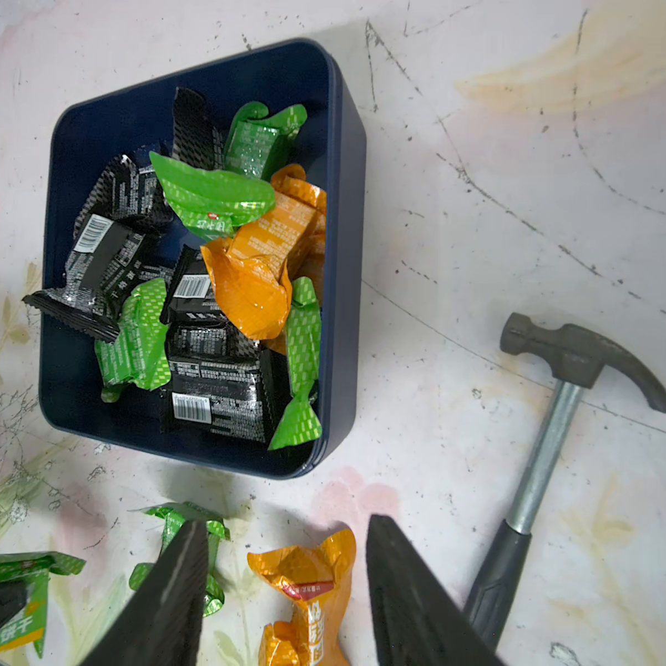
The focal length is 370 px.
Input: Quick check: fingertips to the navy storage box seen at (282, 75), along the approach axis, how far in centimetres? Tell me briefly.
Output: About 15.9 cm.
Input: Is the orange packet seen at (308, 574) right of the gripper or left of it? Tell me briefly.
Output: From what I can see, right.
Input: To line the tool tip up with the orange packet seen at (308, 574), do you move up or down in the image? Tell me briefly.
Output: Move the hand down.
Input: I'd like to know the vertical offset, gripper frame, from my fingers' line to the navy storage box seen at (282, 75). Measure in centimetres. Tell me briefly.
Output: Around 11.0 cm up, I think.
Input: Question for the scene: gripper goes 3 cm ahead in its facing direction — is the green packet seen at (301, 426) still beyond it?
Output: yes
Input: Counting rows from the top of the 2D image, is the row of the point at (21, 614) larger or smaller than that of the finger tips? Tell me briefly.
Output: The row number is larger for the point at (21, 614).
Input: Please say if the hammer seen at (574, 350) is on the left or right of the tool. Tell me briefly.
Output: Confirmed: right.
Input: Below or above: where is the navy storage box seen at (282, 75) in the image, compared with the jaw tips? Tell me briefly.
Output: The navy storage box seen at (282, 75) appears above the jaw tips in the image.
